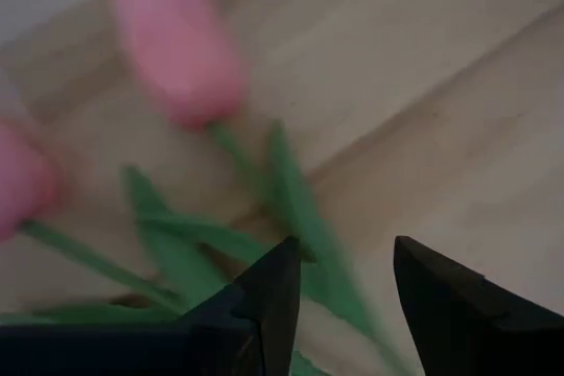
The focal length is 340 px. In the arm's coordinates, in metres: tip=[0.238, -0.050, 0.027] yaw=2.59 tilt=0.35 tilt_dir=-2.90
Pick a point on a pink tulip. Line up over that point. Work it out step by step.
Pink tulip: at (178, 47)
Where the gripper would land: (319, 226)
Offset right in the picture: about -0.052 m
Offset up in the picture: about 0.065 m
Picture right, in the arm's axes = (cos(yaw), sin(yaw)) = (cos(2.59), sin(2.59)) = (-0.852, 0.524)
Picture up, in the arm's axes = (-sin(yaw), cos(yaw)) = (-0.524, -0.852)
Move = offset right * picture right + offset up * picture up = -0.052 * (-0.852, 0.524) + 0.065 * (-0.524, -0.852) = (0.010, -0.083) m
Goal = tip + move = (0.238, -0.050) + (0.010, -0.083) = (0.248, -0.133) m
Distance to move = sqrt(0.010^2 + (-0.083)^2) = 0.084 m
Lined up before the move (within 0.02 m)? 0.084 >= 0.02, so no
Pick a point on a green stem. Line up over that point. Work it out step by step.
Green stem: at (67, 245)
Where the gripper would land: (319, 226)
Offset right in the picture: about -0.099 m
Offset up in the picture: about -0.003 m
Picture right, in the arm's axes = (cos(yaw), sin(yaw)) = (cos(2.59), sin(2.59)) = (-0.852, 0.524)
Picture up, in the arm's axes = (-sin(yaw), cos(yaw)) = (-0.524, -0.852)
Move = offset right * picture right + offset up * picture up = -0.099 * (-0.852, 0.524) + (-0.003) * (-0.524, -0.852) = (0.086, -0.049) m
Goal = tip + move = (0.238, -0.050) + (0.086, -0.049) = (0.324, -0.099) m
Distance to move = sqrt(0.086^2 + (-0.049)^2) = 0.099 m
Lined up before the move (within 0.02 m)? 0.099 >= 0.02, so no
